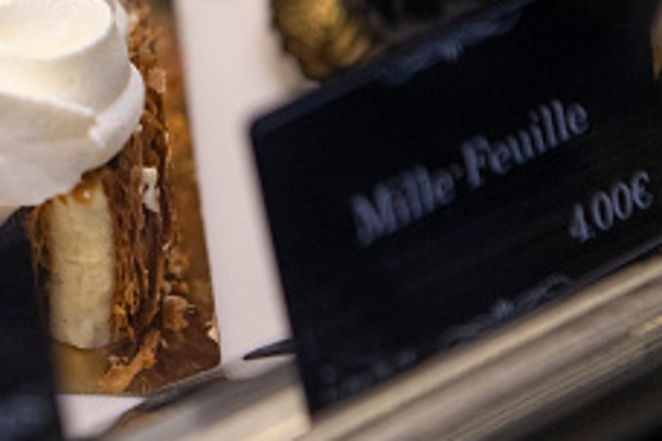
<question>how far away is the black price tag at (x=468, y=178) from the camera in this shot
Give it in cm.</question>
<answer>I'd estimate 42.9 centimetres.</answer>
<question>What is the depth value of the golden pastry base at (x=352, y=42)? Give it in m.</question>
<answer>About 0.562 metres.</answer>
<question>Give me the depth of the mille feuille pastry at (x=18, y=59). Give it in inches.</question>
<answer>18.4 inches.</answer>
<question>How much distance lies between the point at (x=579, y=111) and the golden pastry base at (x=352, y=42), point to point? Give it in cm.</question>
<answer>Somewhere around 12.6 centimetres.</answer>
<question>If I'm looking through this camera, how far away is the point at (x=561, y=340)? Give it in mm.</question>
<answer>440 millimetres from the camera.</answer>
